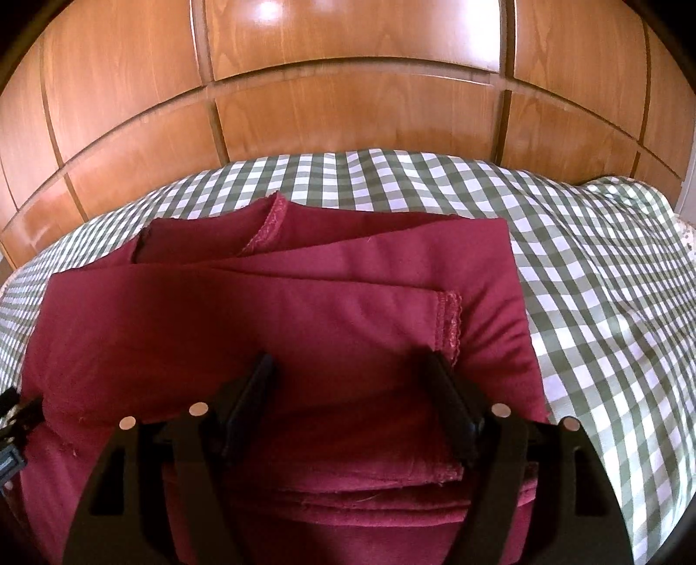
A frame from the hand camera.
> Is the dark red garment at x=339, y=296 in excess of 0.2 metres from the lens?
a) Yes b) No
b
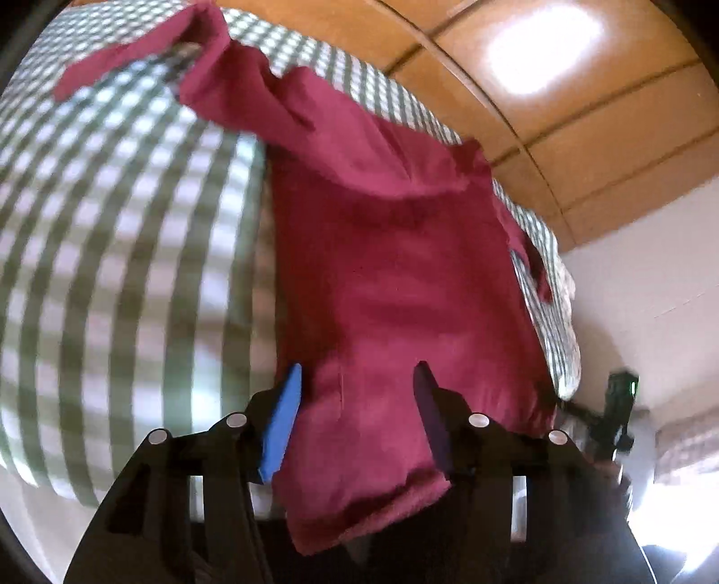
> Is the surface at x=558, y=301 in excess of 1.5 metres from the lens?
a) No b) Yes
a
